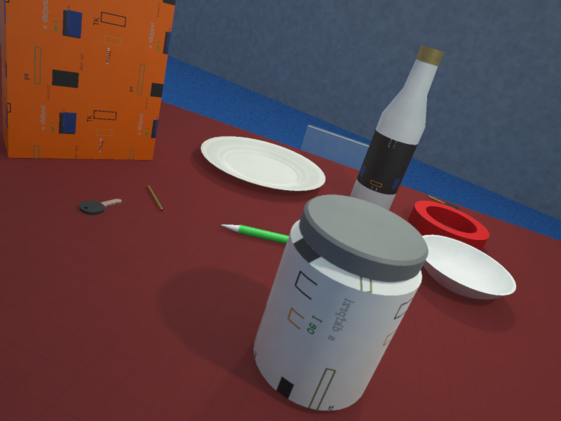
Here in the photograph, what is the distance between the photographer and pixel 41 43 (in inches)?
16.58

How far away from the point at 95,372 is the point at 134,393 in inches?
1.13

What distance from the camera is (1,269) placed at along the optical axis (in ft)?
1.018

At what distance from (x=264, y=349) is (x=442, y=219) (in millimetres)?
459

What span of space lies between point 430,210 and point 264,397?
0.453 meters

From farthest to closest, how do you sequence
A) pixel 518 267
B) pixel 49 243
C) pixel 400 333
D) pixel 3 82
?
pixel 518 267 → pixel 3 82 → pixel 400 333 → pixel 49 243

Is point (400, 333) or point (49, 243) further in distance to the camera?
point (400, 333)

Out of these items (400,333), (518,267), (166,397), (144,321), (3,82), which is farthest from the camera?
(518,267)

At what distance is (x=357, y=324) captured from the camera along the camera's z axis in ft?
0.777

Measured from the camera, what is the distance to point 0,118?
1.780ft

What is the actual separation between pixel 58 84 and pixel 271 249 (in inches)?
11.51

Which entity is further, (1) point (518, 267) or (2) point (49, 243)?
(1) point (518, 267)

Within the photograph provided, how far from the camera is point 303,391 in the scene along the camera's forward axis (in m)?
0.263

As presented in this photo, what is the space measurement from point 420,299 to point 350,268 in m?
0.241

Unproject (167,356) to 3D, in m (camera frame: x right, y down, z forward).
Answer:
(-0.077, 0.099, 0.281)

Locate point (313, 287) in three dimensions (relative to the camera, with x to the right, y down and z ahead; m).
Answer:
(0.019, 0.044, 0.237)

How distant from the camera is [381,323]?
0.241 metres

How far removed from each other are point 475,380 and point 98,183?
422 mm

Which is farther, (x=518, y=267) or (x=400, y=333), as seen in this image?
(x=518, y=267)

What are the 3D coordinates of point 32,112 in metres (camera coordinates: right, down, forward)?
(-0.269, -0.106, 0.448)

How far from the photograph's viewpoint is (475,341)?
393mm

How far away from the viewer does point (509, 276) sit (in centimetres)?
47.7

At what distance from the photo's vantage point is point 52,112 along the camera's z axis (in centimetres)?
45.9
